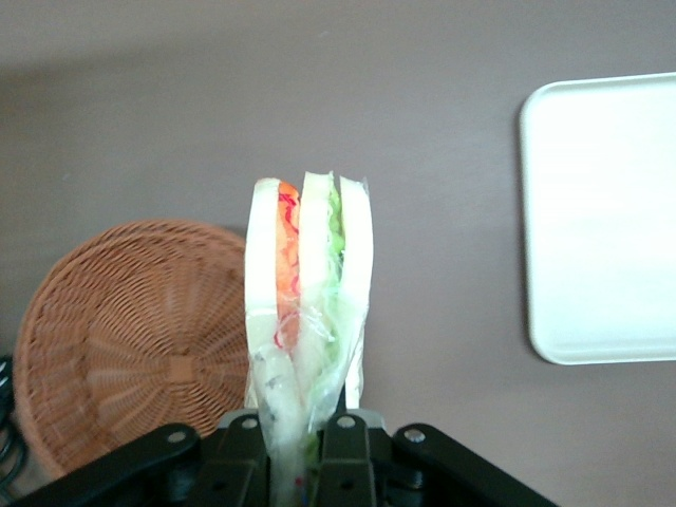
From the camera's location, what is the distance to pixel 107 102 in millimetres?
414

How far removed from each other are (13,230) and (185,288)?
201 mm

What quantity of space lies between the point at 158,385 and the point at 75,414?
0.286ft

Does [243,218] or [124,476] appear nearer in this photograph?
[124,476]

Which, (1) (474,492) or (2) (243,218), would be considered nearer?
(1) (474,492)

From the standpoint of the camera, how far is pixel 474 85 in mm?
390

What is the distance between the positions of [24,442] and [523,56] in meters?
0.64

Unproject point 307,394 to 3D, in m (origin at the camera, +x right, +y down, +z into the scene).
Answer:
(-0.010, 0.041, 0.125)

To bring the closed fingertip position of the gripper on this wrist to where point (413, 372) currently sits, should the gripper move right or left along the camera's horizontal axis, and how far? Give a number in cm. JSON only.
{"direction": "right", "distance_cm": 8.4}

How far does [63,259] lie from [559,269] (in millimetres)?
458

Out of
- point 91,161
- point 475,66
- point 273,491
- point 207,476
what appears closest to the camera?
point 207,476

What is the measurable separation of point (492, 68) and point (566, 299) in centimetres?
23.2

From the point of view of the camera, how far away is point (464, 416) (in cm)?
40.5

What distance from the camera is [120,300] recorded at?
0.41m

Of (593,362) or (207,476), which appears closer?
(207,476)

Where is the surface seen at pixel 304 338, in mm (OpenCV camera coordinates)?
(-12, 26, 133)

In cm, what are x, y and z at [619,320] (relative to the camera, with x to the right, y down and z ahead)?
(26.5, 5.9, 38.8)

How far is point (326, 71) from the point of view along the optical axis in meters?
0.40

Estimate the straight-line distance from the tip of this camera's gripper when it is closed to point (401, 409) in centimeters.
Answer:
27.4

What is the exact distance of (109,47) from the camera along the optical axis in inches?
16.19

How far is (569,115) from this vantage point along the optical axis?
0.38 m

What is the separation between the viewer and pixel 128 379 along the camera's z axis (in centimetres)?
40.9

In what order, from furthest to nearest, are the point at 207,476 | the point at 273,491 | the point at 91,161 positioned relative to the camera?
the point at 91,161
the point at 273,491
the point at 207,476

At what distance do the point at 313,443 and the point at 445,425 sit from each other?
1.074ft

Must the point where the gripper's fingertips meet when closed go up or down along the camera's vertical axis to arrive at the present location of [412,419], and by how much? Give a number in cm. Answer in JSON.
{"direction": "down", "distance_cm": 10.8}

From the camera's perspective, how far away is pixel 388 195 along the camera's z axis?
1.312 ft

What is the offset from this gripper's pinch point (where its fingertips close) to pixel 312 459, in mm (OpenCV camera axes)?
(4, 6, -46)
